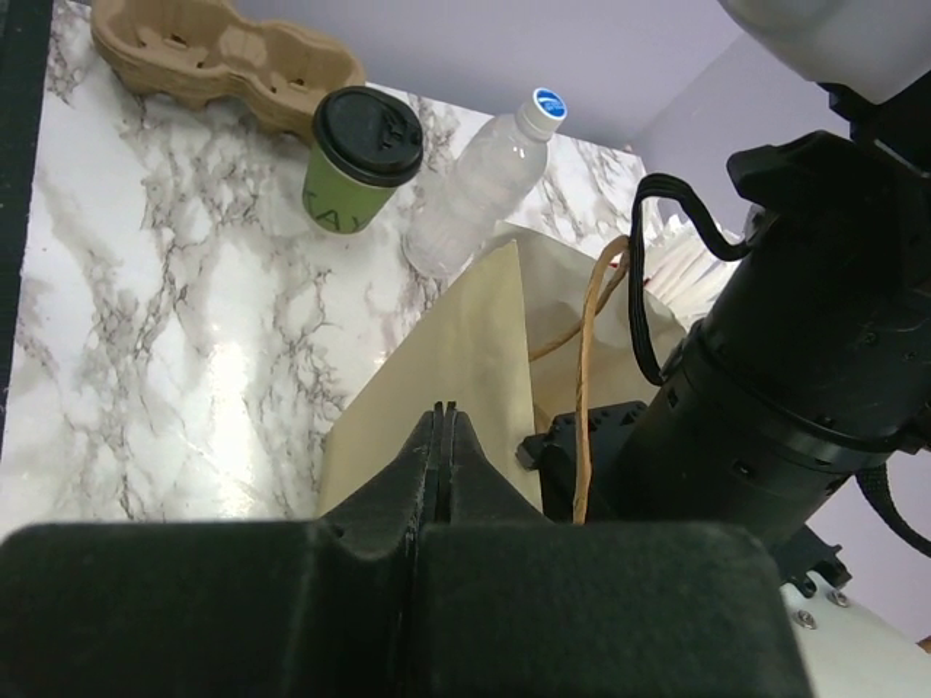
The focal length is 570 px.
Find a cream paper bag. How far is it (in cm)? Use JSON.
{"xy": [463, 355], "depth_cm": 24.6}
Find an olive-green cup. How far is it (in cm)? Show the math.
Location: (367, 151)
Edges: (354, 232), (375, 91)
Size in pixels = √((375 − 354)² + (232 − 91)²) = 143 px
Actual size ≈ 11.9 cm
Distance = focal length × actual size / size in pixels = 570 × 11.9 / 143 = 47.4 cm
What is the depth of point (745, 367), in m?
0.146
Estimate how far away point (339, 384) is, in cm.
47.5
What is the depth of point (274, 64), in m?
0.528
